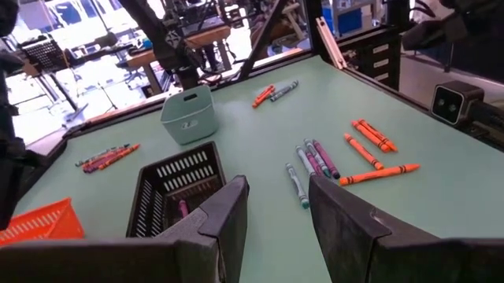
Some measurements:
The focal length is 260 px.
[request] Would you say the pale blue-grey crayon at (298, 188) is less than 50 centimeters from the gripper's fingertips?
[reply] Yes
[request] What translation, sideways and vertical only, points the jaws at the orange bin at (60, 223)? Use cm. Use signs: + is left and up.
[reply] +24.4, -13.8
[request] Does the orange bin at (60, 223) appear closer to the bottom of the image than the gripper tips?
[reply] Yes
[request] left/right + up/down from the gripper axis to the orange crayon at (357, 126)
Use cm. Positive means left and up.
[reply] -14.5, -5.0
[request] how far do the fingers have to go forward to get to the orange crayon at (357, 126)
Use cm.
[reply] 27.5
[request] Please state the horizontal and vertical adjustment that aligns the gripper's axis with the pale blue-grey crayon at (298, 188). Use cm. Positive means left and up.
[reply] -4.3, -10.2
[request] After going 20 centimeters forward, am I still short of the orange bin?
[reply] No
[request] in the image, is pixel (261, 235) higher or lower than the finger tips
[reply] Lower
